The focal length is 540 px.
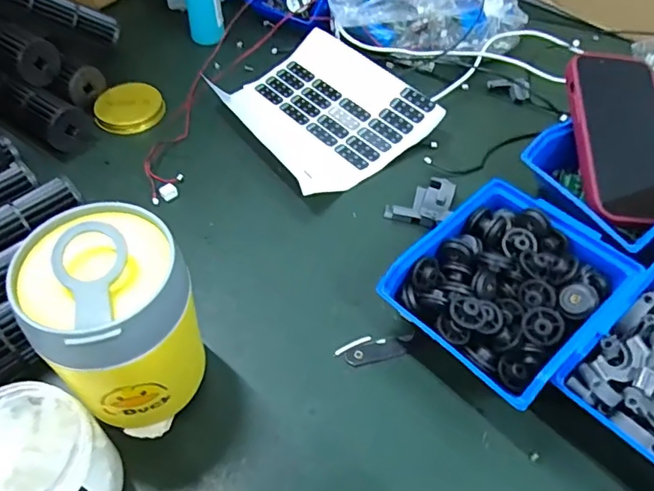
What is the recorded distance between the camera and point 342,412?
0.370 meters

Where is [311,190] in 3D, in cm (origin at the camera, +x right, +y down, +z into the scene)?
(-1.4, -4.8, 47.5)

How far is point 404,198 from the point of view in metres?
0.494

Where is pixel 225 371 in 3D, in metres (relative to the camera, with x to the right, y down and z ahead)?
(-0.073, 0.090, 0.387)

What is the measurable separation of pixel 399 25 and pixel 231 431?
0.486 meters

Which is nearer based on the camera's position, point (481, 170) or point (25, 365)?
point (25, 365)

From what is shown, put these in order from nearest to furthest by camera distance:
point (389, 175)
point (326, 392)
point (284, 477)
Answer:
point (284, 477), point (326, 392), point (389, 175)

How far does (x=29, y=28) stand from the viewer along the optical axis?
0.566 metres

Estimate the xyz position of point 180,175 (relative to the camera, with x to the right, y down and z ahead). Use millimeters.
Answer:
(-139, -66, 504)

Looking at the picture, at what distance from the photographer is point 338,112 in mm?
568

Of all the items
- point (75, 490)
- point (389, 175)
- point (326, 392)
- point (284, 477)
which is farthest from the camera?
point (389, 175)

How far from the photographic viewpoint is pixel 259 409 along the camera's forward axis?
0.371 meters

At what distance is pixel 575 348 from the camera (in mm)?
334

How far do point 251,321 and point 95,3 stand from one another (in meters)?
0.530

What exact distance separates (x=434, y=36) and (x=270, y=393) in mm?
449

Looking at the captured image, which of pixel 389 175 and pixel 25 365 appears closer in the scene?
pixel 25 365

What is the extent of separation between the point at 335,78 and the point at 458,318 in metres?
0.337

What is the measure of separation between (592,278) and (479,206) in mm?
89

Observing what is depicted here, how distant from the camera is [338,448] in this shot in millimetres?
355

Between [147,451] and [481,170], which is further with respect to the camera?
[481,170]

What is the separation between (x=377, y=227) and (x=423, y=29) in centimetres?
27.8

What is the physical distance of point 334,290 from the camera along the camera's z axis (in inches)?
17.14

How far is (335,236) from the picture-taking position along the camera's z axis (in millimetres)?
471
